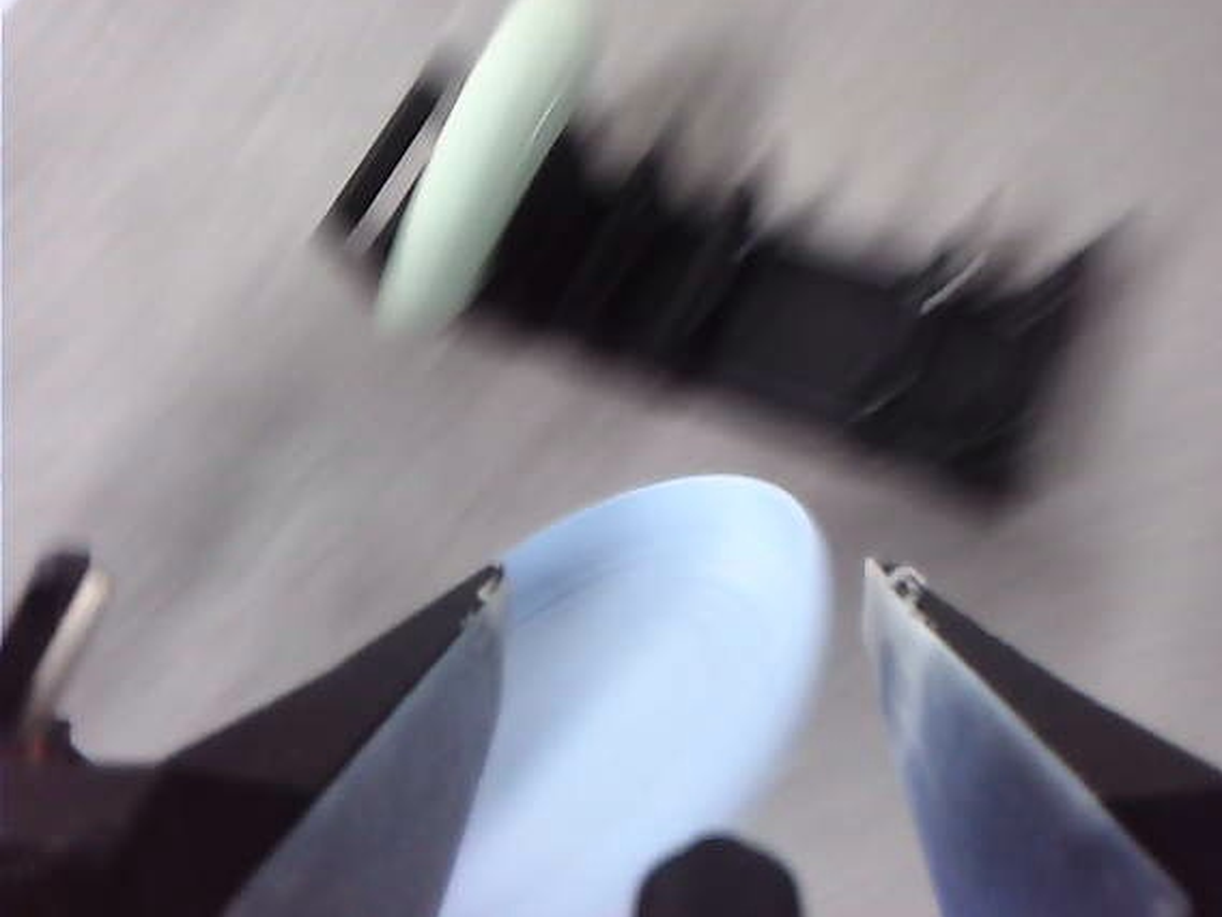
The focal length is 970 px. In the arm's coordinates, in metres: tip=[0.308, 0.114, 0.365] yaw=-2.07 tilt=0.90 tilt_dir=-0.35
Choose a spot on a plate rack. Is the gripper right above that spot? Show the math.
Plate rack: at (859, 330)
Going straight down, the gripper lands at: (836, 840)
Gap right in the picture ≈ 0.028 m
Gap up in the picture ≈ 0.249 m
Picture right, in the arm's axes = (cos(yaw), sin(yaw)) = (cos(-2.07), sin(-2.07)) = (-0.479, -0.878)
Picture up, in the arm's axes = (-sin(yaw), cos(yaw)) = (0.878, -0.479)
Move = gap right × picture right + gap up × picture up = 0.028 × (-0.479, -0.878) + 0.249 × (0.878, -0.479) = (0.205, -0.144) m
New position = tip + move = (0.308, 0.114) + (0.205, -0.144) = (0.513, -0.030) m
Length of the move = √(0.205² + (-0.144)²) = 0.251 m
Lined up (within 0.02 m)? 0.251 ≥ 0.02, so no
